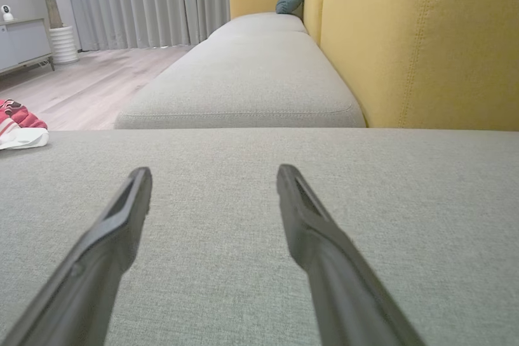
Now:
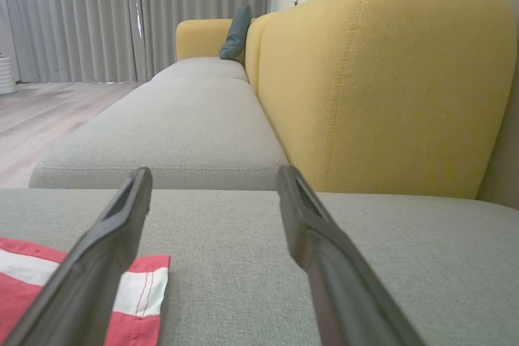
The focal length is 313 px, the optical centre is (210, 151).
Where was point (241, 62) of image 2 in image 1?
[299, 15]
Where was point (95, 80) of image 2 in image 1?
[150, 45]
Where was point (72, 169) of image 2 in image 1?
[151, 115]
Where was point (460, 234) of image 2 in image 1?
out of view
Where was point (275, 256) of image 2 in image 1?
[363, 173]
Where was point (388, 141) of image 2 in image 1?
[476, 76]
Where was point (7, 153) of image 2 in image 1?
[79, 114]
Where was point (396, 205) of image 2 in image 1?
[484, 136]
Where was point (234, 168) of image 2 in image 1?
[305, 111]
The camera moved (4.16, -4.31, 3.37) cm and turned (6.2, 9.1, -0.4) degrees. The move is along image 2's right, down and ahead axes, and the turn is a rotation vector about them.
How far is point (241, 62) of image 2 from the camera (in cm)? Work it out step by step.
In image 1: (299, 15)
Lens distortion: small
With the camera's turn undone = (299, 15) rotated by (-6.2, -9.1, 0.4) degrees = (246, 58)
Parallax in x = 246 - 241 = 5 px, too small to triangulate
Depth ≈ 241.9 cm
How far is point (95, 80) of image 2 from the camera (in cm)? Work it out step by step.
In image 1: (150, 45)
Lens distortion: small
With the camera's turn undone = (150, 45) rotated by (-6.2, -9.1, 0.4) degrees = (100, 77)
Parallax in x = 100 - 95 = 5 px, too small to triangulate
Depth ≈ 387.5 cm
